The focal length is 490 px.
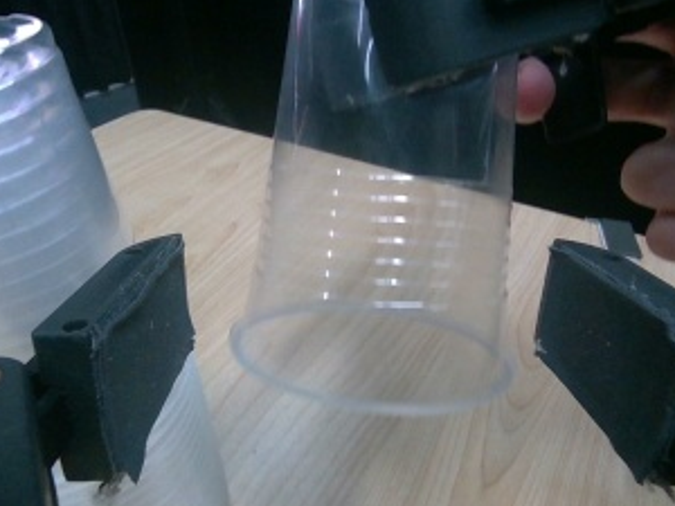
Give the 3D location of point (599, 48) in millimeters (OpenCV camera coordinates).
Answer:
(81, -64, 154)

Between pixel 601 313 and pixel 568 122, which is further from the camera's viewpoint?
pixel 568 122

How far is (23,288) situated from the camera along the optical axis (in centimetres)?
10.0

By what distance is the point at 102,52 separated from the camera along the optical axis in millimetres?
2209

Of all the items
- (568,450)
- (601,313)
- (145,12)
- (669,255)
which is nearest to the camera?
(601,313)

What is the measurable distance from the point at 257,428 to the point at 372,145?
17.7 centimetres

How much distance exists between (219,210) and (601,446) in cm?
29.4

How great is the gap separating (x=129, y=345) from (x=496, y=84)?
0.279ft

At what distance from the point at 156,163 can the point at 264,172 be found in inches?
4.18

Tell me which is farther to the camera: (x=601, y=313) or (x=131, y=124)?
(x=131, y=124)

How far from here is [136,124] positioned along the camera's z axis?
0.523m

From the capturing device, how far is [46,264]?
101 mm

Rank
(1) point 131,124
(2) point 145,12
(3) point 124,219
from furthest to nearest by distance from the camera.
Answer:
(2) point 145,12 → (1) point 131,124 → (3) point 124,219

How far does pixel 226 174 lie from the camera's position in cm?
43.4

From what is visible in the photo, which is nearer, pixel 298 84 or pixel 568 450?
pixel 298 84

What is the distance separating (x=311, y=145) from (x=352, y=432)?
17.0 centimetres

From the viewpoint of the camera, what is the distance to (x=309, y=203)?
0.101 m

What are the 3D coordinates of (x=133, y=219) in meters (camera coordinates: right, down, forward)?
(-0.159, -0.026, 0.375)

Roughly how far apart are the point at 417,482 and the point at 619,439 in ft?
0.491

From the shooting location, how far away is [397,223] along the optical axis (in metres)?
0.098

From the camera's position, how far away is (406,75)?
0.089 meters

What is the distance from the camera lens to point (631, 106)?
16.4 cm

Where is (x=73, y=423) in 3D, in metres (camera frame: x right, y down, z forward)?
(-0.037, 0.024, 0.067)
